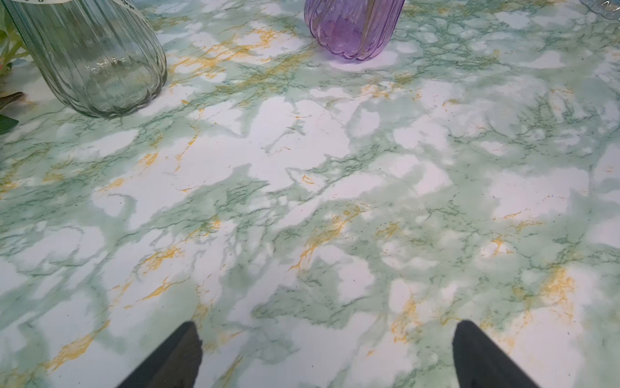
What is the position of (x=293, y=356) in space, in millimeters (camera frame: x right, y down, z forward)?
(-11, 99, 217)

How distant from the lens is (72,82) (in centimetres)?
27.6

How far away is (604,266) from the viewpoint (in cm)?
24.9

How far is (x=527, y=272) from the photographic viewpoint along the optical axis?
24.6 centimetres

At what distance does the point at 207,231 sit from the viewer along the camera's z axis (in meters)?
0.258

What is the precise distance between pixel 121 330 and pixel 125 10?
24.1 cm

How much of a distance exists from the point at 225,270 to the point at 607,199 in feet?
1.131

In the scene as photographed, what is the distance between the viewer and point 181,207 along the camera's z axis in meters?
0.268

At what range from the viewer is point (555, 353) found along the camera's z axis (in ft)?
0.719

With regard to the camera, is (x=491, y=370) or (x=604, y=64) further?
(x=604, y=64)

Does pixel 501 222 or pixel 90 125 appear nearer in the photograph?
pixel 501 222

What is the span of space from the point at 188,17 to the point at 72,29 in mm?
190

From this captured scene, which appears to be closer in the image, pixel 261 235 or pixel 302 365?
pixel 302 365

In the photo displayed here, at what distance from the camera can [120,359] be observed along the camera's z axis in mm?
215

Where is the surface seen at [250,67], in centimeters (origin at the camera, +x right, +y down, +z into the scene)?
(-7.1, -14.3, 35.8)

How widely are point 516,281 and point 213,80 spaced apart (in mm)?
343

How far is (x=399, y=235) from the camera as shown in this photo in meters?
0.259

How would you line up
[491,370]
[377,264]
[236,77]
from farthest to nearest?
[236,77] → [377,264] → [491,370]

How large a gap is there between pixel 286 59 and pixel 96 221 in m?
0.250

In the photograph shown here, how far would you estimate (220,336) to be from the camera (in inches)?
8.75

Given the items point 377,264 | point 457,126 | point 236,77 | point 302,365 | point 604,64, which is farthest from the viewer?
point 604,64

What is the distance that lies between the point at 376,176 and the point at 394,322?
11.7 cm

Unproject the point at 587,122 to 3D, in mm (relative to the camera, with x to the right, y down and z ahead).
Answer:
(306, -74, 324)
